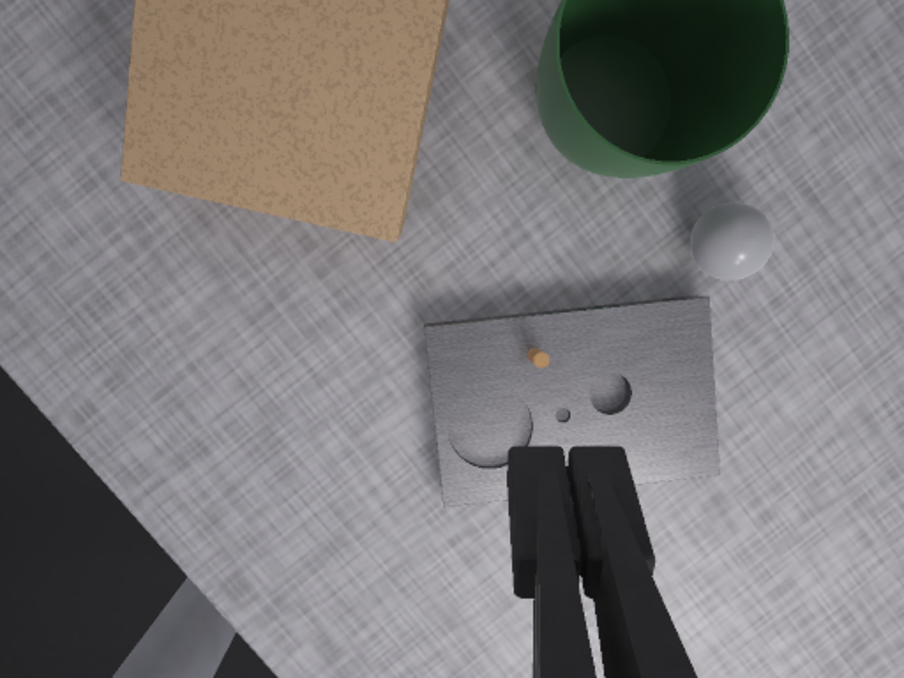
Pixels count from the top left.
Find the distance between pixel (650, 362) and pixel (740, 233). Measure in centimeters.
Around 7.7 cm.
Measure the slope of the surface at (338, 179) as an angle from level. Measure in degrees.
Around 12°.
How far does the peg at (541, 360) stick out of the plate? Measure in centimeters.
Around 1.9 cm.
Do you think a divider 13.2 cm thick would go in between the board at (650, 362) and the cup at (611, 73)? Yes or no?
No.
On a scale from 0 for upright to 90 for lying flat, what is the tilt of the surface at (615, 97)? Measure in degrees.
Around 90°.
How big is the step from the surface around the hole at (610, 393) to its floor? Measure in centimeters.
Around 0.9 cm.
